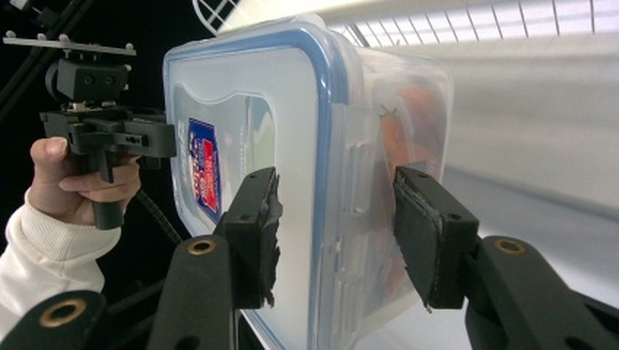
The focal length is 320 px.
measured depth of the lid @ 241,110 ... 142 millimetres.
the spot at pixel 432,50 z distance from camera ... 393 millimetres.
the spot at pixel 59,241 or the latch @ 358,181 farther away ... The spot at pixel 59,241.
distance camera to the spot at pixel 535,210 ... 252 millimetres.
Distance (the latch @ 358,181, the lid @ 241,110) ... 77 millimetres.
estimated depth of the spot at pixel 145,131 ... 218 millimetres.
